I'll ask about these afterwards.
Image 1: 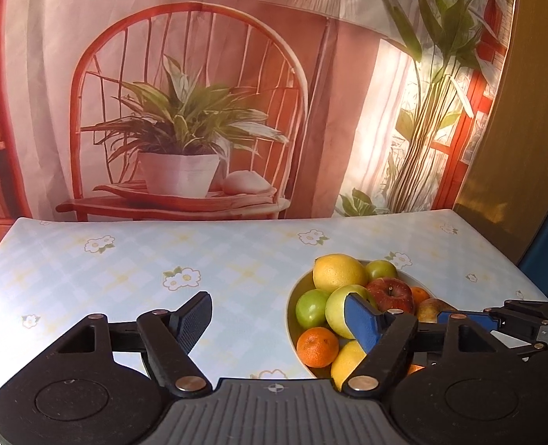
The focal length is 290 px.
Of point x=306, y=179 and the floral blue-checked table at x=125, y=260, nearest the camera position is the floral blue-checked table at x=125, y=260.
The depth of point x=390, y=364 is 6.4 centimeters.
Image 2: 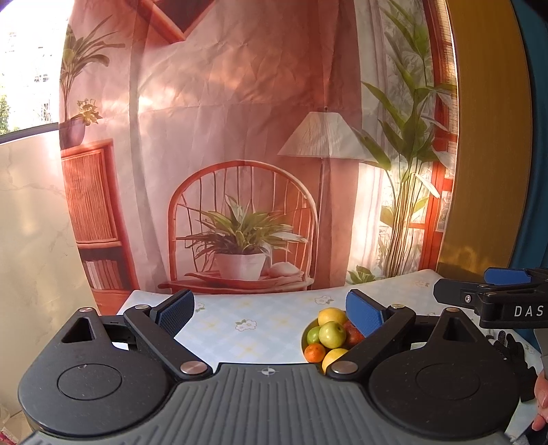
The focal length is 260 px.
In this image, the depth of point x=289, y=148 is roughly 61.1 centimeters.
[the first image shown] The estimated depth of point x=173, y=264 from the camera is 33.9 centimeters.
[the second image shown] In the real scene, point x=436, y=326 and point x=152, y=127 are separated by 66.3 centimeters, point to point.
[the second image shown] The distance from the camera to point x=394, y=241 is 74.5 centimeters.
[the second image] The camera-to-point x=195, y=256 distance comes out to 69.0 centimeters.
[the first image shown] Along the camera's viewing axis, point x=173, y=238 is 38.3 centimeters out.
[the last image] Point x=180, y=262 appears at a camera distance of 69.4 centimeters.
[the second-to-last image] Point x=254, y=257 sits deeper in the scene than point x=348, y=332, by 15.5 centimeters.
